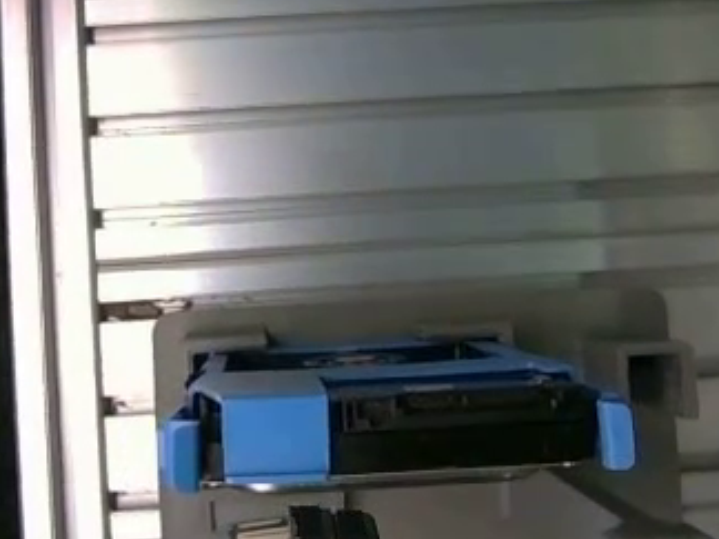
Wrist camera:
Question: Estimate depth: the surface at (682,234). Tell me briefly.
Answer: The depth of the surface at (682,234) is 0.396 meters.

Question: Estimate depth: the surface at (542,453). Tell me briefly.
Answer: The depth of the surface at (542,453) is 0.228 meters.

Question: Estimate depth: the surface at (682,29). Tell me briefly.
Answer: The depth of the surface at (682,29) is 0.396 meters.

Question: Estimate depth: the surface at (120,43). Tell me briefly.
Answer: The depth of the surface at (120,43) is 0.367 meters.

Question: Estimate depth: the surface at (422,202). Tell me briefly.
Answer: The depth of the surface at (422,202) is 0.383 meters.

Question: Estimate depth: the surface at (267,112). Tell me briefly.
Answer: The depth of the surface at (267,112) is 0.376 meters.

